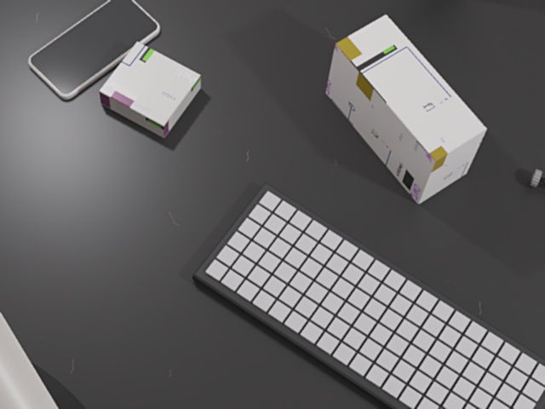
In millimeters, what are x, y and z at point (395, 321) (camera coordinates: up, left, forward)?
(-116, -122, 1149)

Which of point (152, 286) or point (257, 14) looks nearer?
point (152, 286)

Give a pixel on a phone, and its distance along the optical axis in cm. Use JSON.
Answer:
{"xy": [93, 46], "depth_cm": 127.8}

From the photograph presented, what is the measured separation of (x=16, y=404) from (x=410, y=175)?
64.3cm

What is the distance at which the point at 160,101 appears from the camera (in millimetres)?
1230

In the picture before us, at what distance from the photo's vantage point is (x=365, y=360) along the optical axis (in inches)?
44.45

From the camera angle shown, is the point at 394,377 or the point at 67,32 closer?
the point at 394,377

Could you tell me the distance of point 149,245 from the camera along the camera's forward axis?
1186 millimetres

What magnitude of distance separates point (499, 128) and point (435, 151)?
16.1 centimetres

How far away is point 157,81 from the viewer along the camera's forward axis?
1241mm

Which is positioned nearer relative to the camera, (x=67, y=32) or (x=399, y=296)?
(x=399, y=296)

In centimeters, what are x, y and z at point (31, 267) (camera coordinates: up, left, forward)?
(-6.4, 24.2, 116.7)

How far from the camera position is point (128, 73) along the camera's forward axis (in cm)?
124.3

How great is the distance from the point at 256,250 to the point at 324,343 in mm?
118

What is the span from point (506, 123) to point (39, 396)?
2.482 feet

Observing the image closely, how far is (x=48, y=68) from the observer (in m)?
1.262

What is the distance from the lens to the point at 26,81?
1.263 metres

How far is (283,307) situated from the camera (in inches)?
45.19
